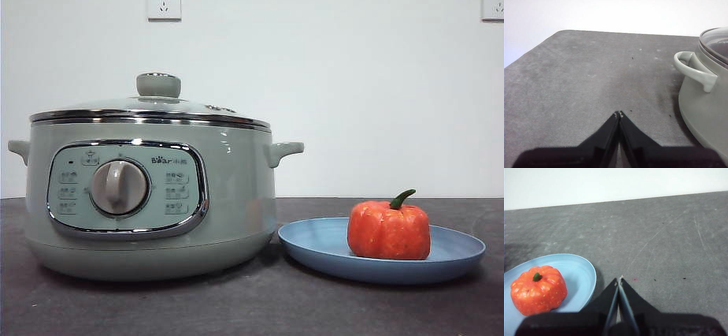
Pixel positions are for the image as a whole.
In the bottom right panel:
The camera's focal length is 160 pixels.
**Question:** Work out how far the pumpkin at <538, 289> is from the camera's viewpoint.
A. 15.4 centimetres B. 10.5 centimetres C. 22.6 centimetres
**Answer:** C. 22.6 centimetres

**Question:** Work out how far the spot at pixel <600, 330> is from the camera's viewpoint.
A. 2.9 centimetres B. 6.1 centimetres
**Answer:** B. 6.1 centimetres

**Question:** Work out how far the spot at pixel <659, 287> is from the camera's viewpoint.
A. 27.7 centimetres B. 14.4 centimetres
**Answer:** A. 27.7 centimetres

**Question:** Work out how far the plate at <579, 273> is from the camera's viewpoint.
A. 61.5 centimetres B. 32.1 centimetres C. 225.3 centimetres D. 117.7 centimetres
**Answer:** B. 32.1 centimetres

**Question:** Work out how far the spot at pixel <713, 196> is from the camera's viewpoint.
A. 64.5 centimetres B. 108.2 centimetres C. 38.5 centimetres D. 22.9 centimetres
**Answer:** A. 64.5 centimetres

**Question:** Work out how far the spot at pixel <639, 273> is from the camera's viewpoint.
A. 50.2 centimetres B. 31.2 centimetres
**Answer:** B. 31.2 centimetres

